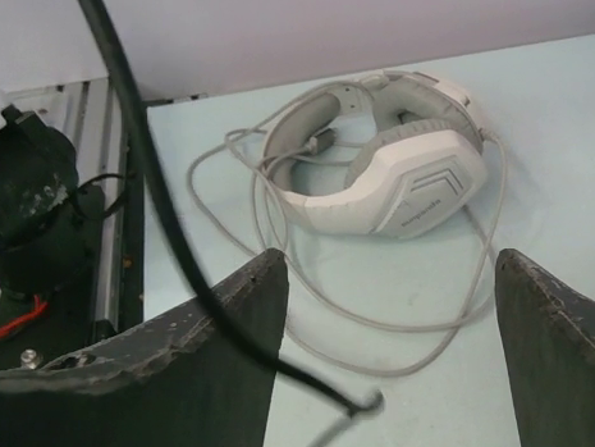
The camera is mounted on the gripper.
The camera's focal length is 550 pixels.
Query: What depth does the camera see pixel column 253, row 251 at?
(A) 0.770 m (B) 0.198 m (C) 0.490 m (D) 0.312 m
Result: C
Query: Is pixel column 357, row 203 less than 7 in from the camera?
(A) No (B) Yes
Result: A
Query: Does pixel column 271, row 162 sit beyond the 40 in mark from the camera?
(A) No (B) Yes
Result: A
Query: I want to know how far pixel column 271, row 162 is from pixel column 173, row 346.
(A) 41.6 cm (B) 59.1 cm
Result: A
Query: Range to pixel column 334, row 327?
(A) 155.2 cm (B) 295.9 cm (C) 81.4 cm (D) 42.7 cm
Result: D
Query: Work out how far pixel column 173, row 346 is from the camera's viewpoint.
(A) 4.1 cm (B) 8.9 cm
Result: B
